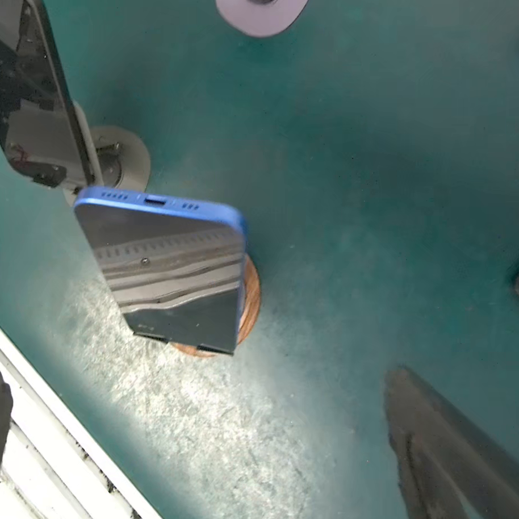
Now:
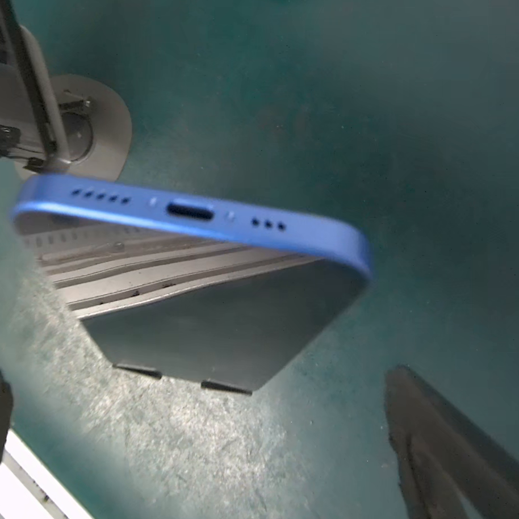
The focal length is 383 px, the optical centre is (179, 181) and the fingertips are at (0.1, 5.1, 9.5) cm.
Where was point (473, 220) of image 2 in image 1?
[420, 228]
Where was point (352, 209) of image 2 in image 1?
[321, 221]
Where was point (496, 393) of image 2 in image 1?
[444, 371]
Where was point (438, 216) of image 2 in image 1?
[390, 226]
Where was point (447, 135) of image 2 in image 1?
[396, 161]
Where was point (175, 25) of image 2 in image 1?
[182, 85]
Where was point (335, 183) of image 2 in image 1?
[308, 201]
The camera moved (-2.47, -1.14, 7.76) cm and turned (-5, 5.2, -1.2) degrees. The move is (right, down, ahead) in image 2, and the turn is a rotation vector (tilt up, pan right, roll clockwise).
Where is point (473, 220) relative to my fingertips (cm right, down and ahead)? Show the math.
Same point in image 1: (420, 228)
Lens distortion: small
With the camera's turn undone = (420, 228) rotated by (5, -5.2, 1.2) degrees = (372, 197)
Parallax in x = 372 - 473 = -101 px
Pixels from centre = 372 - 179 = 193 px
Depth = (focal length · move right - pixels from centre · move ahead) / parallax = (383 · (-2.47) - 193 · 7.76) / (-101) = (-946.01 - 1497.68) / (-101) = -2443.69 / (-101) = 24.2 cm
Right of the camera ≈ 18.6 cm
Down from the camera ≈ 2.3 cm
Offset = (right, down, depth) - fingertips = (18.6, 2.3, 24.2) - (0.1, 5.1, 9.5) = (18.5, -2.8, 14.7) cm
If I closed now, would that point be between the fingertips? no
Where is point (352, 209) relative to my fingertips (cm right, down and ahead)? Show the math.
Same point in image 1: (321, 221)
Lens distortion: small
With the camera's turn undone = (321, 221) rotated by (5, -5.2, 1.2) degrees = (281, 189)
Parallax in x = 281 - 352 = -71 px
Pixels from centre = 281 - 179 = 102 px
Depth = (focal length · move right - pixels from centre · move ahead) / parallax = (383 · (-2.47) - 102 · 7.76) / (-71) = (-946.01 - 791.52) / (-71) = -1737.53 / (-71) = 24.5 cm
Right of the camera = (x - centre x) · depth / focal length = (352 - 179) · 24.5 / 383 = 11.1 cm
Down from the camera = (y - centre y) · depth / focal length = (209 - 181) · 24.5 / 383 = 1.8 cm
Offset = (right, down, depth) - fingertips = (11.1, 1.8, 24.5) - (0.1, 5.1, 9.5) = (11.0, -3.3, 15.0) cm
If I closed now, would that point be between the fingertips? no
